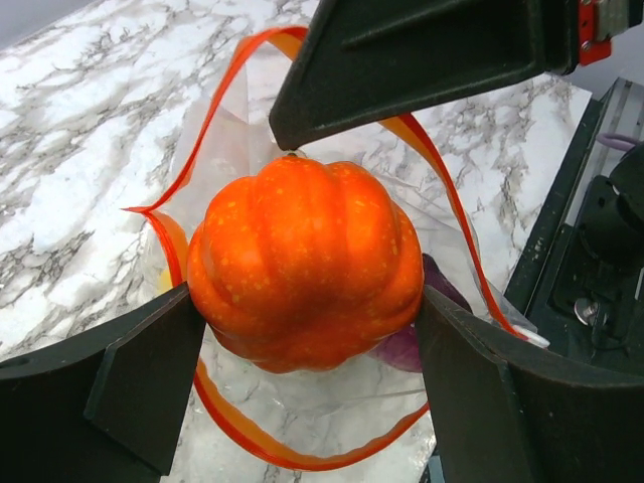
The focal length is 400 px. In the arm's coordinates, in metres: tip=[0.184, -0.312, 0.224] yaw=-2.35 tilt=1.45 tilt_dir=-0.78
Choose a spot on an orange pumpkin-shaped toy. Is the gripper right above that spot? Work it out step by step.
Orange pumpkin-shaped toy: at (305, 259)
Spot straight below the gripper: (307, 295)
Error right in the image: about -0.001 m
Error up in the image: about -0.011 m (measured parallel to the ground, though from here the point appears above the landing spot)
Image right, in the arm's axes = (cos(yaw), sin(yaw)) = (cos(-2.35), sin(-2.35)) = (-0.703, -0.711)
Image up, in the arm's axes = (-sin(yaw), cos(yaw)) = (0.711, -0.703)
Move = error right * image right + error up * image up = -0.001 * (-0.703, -0.711) + (-0.011) * (0.711, -0.703) = (-0.007, 0.008) m
Goal = tip + move = (0.184, -0.312) + (-0.007, 0.008) = (0.177, -0.304) m
Distance to move = sqrt((-0.007)^2 + 0.008^2) = 0.011 m
Lined up (within 0.02 m)? 0.011 < 0.02, so yes
